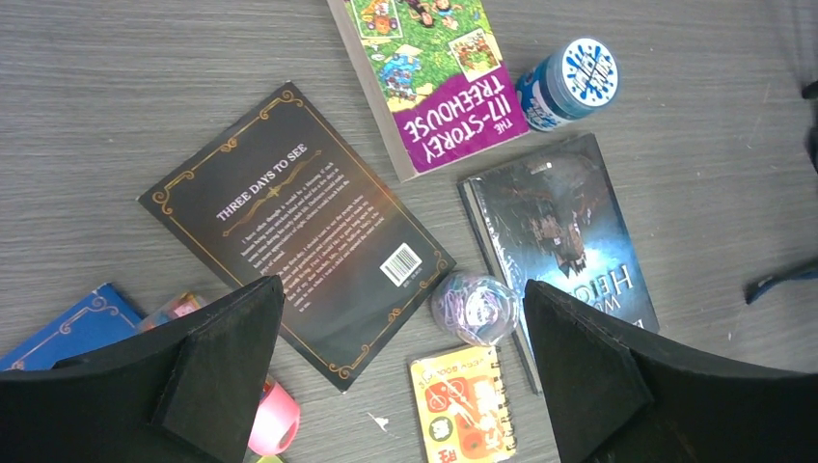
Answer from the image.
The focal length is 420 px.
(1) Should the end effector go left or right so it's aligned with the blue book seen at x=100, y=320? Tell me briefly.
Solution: Hmm, left.
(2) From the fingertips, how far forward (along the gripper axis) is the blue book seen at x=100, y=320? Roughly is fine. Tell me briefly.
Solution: Roughly 6cm.
